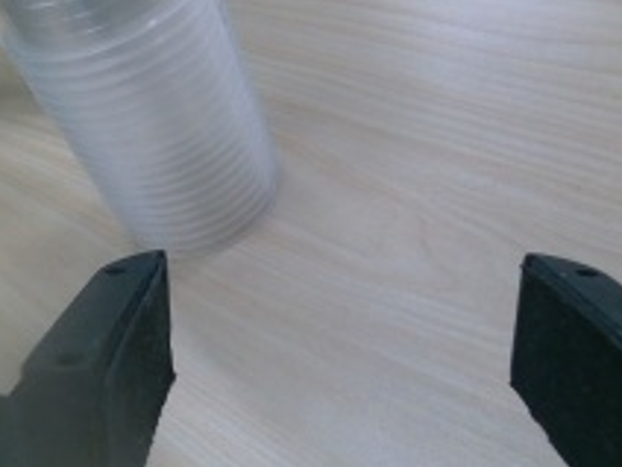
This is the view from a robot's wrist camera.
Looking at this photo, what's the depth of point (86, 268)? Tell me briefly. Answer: Somewhere near 10.1 inches.
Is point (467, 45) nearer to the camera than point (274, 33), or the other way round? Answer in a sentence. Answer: I'd say point (467, 45).
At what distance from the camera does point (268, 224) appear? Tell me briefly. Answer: Around 9.8 inches.
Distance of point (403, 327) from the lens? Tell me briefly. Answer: Somewhere near 8.0 inches.
